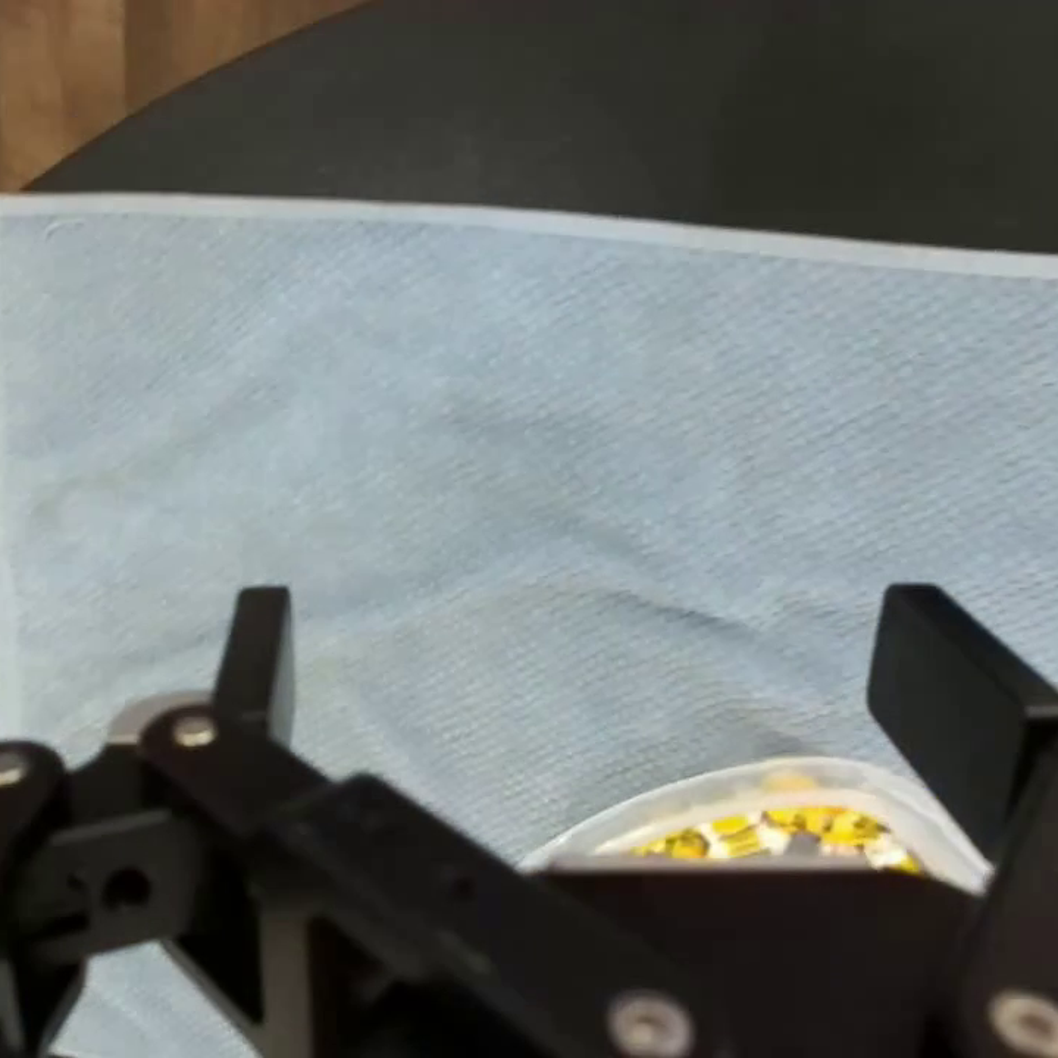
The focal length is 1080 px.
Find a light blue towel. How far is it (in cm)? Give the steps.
Location: (589, 443)
Edges: (575, 821), (599, 219)
Span in pixels = √((599 - 575)² + (821 - 219)²) = 602 px
True span ≈ 22.0 cm
Distance from the camera = focal length × true span / span in pixels = 1080 × 22.0 / 602 = 39.5 cm
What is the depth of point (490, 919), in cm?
8.1
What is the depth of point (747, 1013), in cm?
8.1
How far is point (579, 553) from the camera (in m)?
0.379
